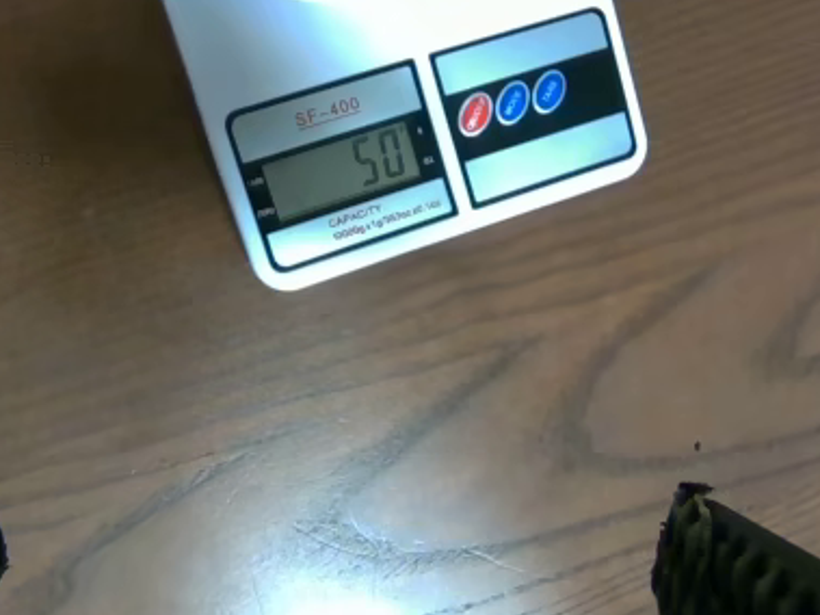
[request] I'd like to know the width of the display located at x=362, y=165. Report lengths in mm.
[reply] approx. 20 mm
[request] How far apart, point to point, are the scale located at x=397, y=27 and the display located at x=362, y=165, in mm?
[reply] approx. 48 mm
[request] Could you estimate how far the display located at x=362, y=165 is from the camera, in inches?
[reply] approx. 9.4 in
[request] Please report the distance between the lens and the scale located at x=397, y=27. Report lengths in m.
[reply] approx. 0.237 m
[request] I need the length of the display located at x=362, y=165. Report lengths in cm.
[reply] approx. 5.0 cm
